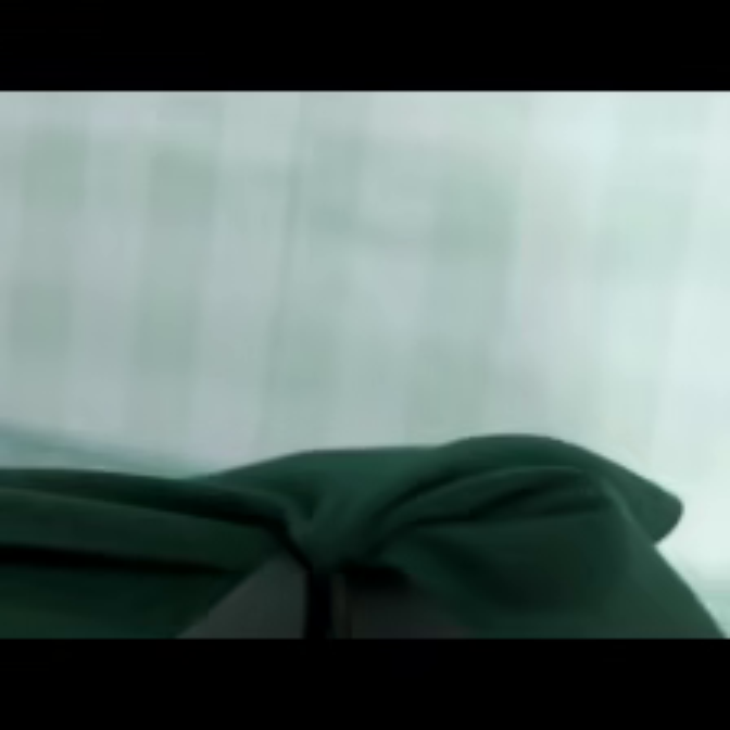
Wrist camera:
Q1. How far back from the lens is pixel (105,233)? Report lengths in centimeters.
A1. 40.9

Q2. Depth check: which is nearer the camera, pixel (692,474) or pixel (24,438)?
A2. pixel (692,474)

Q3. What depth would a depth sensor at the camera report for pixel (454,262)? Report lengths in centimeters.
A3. 37.6

